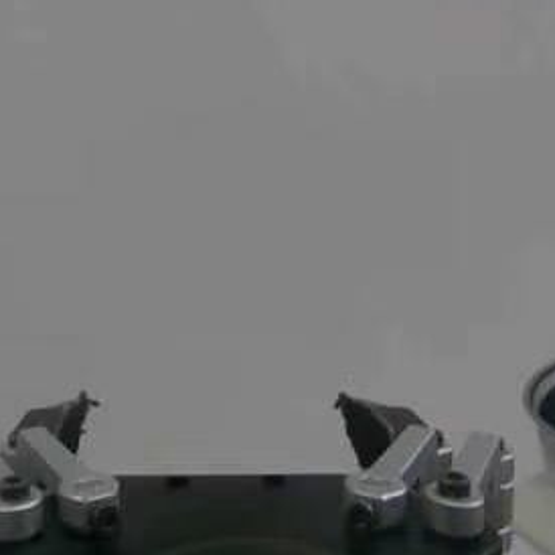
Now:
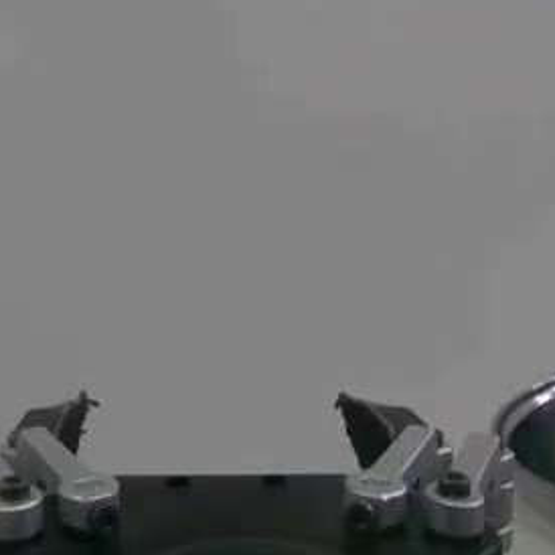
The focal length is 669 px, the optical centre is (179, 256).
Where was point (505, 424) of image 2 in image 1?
[536, 391]
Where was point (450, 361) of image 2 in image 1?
[476, 335]
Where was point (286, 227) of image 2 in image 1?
[313, 200]
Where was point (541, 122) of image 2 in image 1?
out of view
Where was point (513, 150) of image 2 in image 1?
[544, 123]
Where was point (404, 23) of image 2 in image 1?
out of view
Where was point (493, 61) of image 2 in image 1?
[525, 32]
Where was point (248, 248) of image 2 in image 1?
[274, 220]
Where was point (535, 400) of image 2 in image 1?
out of view
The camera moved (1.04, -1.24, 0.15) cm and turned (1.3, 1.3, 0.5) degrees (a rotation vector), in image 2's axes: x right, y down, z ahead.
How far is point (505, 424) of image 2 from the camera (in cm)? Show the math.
In image 1: (536, 391)
Lens distortion: small
Without the rotation = (536, 391) rotated by (-1.3, -1.3, -0.5) degrees = (520, 402)
Shift in y = 402 - 424 = -22 px
Pixels from centre = 402 - 256 = 146 px
Depth = (focal length × move down - pixels from centre × move ahead) / shift = (669 × (-1.24) - 146 × 0.15) / (-22) = (-829.56 - 21.9) / (-22) = -851.46 / (-22) = 38.7 cm
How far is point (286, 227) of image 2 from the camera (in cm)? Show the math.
In image 1: (313, 200)
Lens distortion: small
Without the rotation = (313, 200) rotated by (-1.3, -1.3, -0.5) degrees = (297, 214)
Shift in y = 214 - 227 = -13 px
Pixels from centre = 214 - 256 = -42 px
Depth = (focal length × move down - pixels from centre × move ahead) / shift = (669 × (-1.24) - (-42) × 0.15) / (-13) = (-829.56 - (-6.3)) / (-13) = -823.26 / (-13) = 63.3 cm
